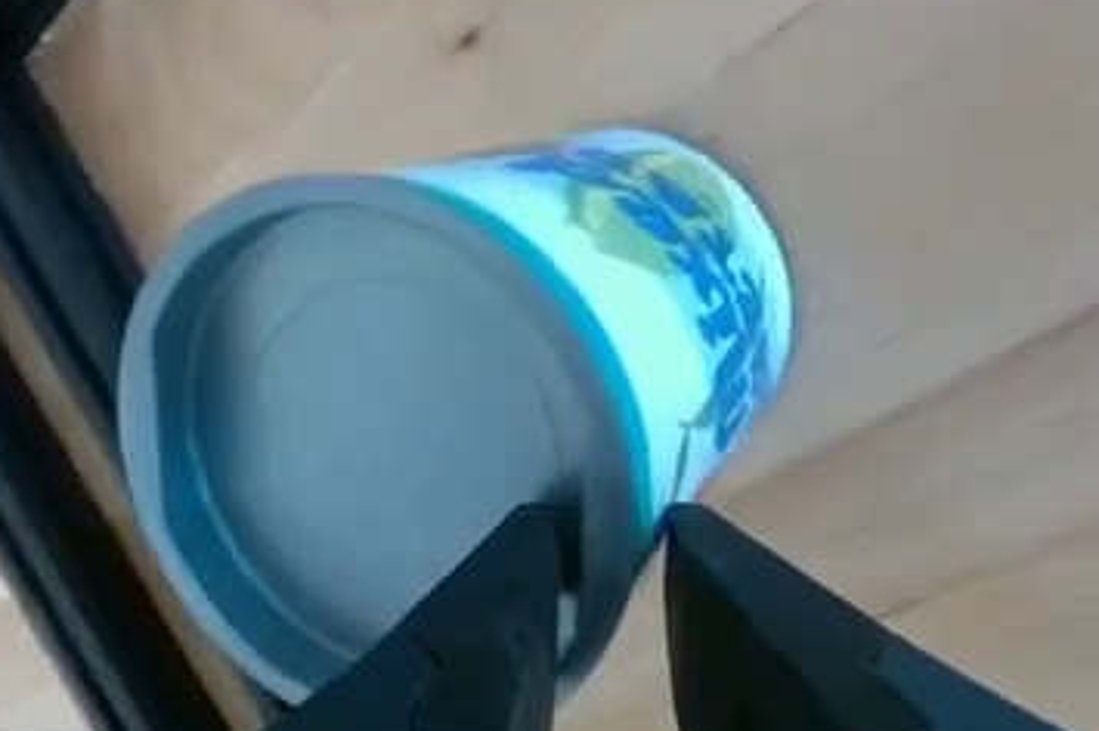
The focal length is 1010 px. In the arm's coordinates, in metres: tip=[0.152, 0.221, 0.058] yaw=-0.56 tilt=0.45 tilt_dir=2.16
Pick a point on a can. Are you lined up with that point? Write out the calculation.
Can: pixel (453, 339)
Spot straight below the gripper: (605, 550)
Gap right in the image ~ -0.017 m
Gap up in the image ~ 0.022 m
Image right, in the arm's axes = (cos(yaw), sin(yaw)) = (cos(-0.56), sin(-0.56)) = (0.847, -0.531)
Image up, in the arm's axes = (-sin(yaw), cos(yaw)) = (0.531, 0.847)
Move = gap right * image right + gap up * image up = -0.017 * (0.847, -0.531) + 0.022 * (0.531, 0.847) = (-0.003, 0.028) m
Target = tip + move = (0.152, 0.221) + (-0.003, 0.028) = (0.149, 0.249) m
Distance to move = sqrt((-0.003)**2 + 0.028**2) = 0.028 m
Lined up (within 0.02 m)? 0.028 >= 0.02, so no
